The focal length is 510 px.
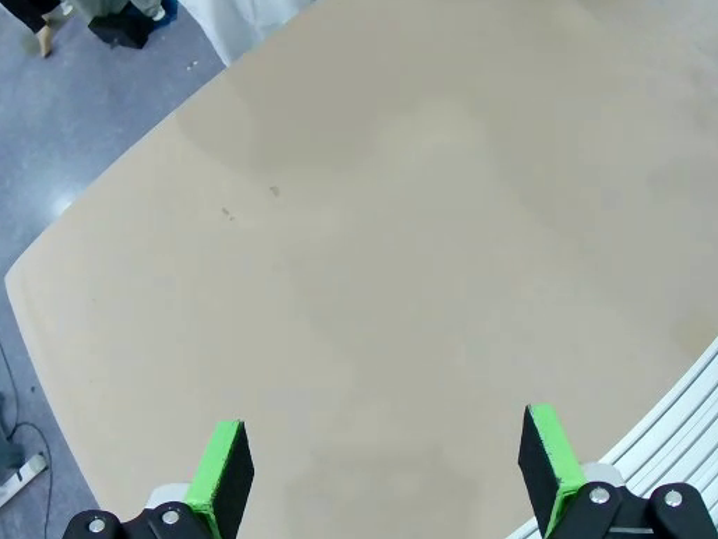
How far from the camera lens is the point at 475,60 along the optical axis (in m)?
0.507

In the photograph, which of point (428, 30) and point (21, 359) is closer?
point (428, 30)

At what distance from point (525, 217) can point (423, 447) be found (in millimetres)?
230

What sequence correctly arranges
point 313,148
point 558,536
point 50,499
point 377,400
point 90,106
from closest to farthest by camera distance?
1. point 558,536
2. point 377,400
3. point 313,148
4. point 50,499
5. point 90,106

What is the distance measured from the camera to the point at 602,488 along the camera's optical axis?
0.095m

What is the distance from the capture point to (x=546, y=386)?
415 mm

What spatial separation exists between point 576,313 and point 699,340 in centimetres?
12.8

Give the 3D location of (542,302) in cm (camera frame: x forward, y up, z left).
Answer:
(43.4, -3.0, -16.5)

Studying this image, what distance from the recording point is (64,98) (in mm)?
1828

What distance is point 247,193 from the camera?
20.43 inches

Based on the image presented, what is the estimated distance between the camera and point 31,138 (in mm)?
1813

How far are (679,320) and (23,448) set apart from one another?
6.364ft

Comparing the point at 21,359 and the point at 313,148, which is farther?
the point at 21,359

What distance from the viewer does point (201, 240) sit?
51.6 cm

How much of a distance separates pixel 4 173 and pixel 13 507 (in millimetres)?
1402

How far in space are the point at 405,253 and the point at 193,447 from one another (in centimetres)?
28.3

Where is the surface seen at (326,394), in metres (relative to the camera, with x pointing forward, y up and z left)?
(0.453, -0.115, 0.029)

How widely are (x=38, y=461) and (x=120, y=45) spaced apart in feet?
5.555

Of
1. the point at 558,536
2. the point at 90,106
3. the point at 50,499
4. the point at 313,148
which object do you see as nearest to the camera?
the point at 558,536

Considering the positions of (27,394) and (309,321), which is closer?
(309,321)

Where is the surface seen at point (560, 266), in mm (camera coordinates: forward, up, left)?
(438, 3, -185)

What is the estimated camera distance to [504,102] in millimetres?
488

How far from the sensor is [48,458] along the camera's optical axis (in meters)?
1.431
